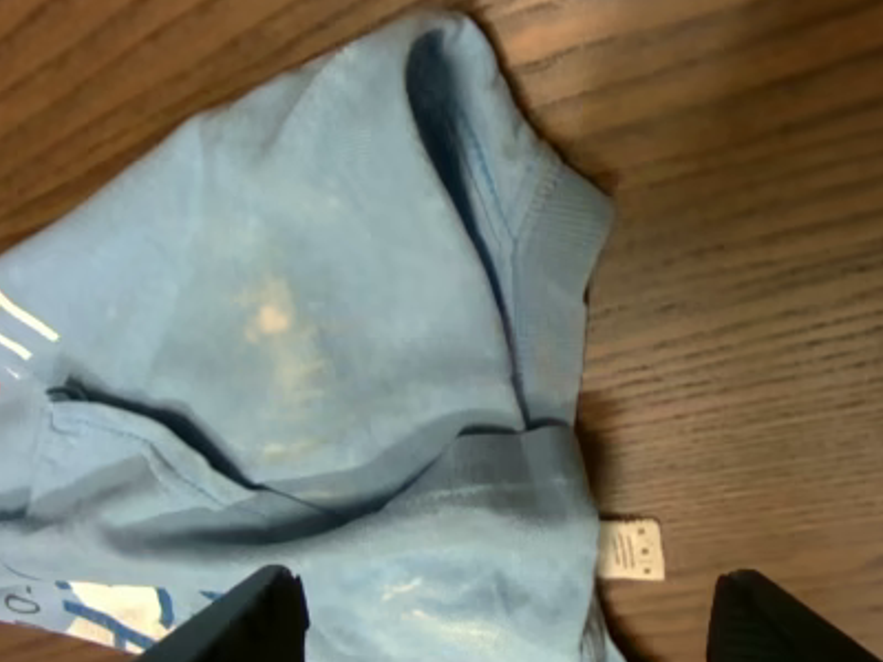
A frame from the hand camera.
### Figure out the distance from the fingertips to the white tag at (x=632, y=546). (in cm) Number only.
13.1

